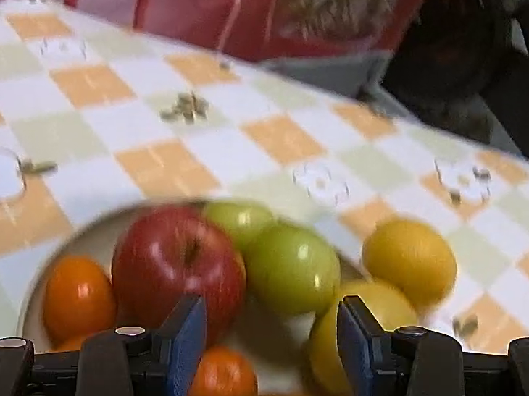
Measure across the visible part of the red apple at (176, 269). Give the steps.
Real size ≈ 6.0 cm
Opposite edges: (113, 251), (244, 289)
Apparent size = sqrt((244 - 113)^2 + (289 - 251)^2) = 136 px
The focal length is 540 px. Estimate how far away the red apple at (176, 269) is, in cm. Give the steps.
Distance = focal length * real size / apparent size = 540 * 6.0 / 136 = 23.8 cm
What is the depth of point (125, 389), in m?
0.081
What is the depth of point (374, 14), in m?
1.246
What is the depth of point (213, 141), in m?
0.405
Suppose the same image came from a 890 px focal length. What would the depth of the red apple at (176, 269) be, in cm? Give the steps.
Distance = focal length * real size / apparent size = 890 * 6.0 / 136 = 39.3 cm
